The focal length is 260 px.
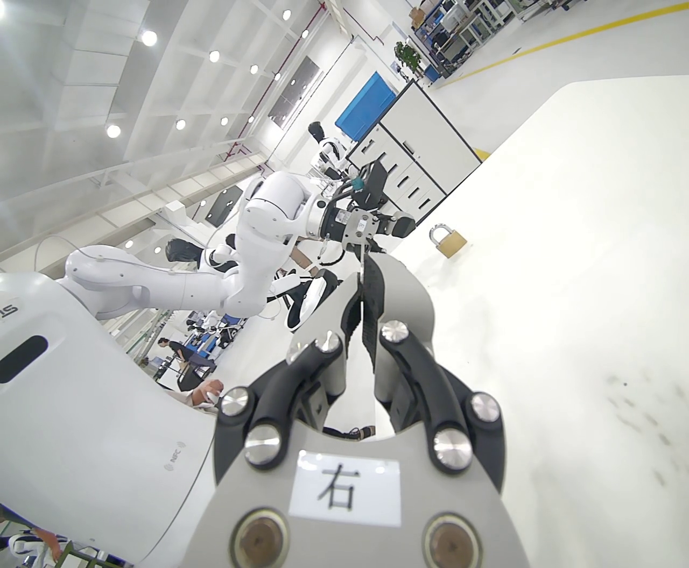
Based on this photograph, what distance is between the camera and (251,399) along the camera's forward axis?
0.08 meters

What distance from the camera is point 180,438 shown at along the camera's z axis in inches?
14.53

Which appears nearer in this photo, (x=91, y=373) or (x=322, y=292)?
(x=91, y=373)

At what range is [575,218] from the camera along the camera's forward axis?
0.29m

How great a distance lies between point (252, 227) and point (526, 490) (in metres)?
0.50

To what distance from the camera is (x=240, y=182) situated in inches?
279.38

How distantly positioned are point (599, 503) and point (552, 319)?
0.501 ft

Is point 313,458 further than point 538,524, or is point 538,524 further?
point 538,524

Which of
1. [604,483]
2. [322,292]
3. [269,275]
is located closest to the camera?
[604,483]

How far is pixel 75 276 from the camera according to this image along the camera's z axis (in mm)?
434

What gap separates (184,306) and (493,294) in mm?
614

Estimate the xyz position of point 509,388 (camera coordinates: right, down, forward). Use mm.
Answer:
(164, 118, 244)

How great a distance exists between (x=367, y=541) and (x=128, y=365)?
1.618ft

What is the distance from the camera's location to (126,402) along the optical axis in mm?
345

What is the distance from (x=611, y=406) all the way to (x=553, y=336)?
0.07m

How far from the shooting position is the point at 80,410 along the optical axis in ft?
0.96

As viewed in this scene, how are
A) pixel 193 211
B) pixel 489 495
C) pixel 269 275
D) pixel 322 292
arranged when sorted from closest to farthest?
pixel 489 495
pixel 269 275
pixel 322 292
pixel 193 211

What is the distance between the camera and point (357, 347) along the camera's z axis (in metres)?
2.15

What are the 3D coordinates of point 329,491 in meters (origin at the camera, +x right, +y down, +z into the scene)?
(-0.004, 0.057, 0.062)

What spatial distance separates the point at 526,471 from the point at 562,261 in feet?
0.70

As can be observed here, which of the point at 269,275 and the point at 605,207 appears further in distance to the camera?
the point at 269,275

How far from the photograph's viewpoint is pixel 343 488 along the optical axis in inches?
2.49

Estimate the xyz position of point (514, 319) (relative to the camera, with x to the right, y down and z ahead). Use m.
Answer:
(0.193, 0.057, 0.283)
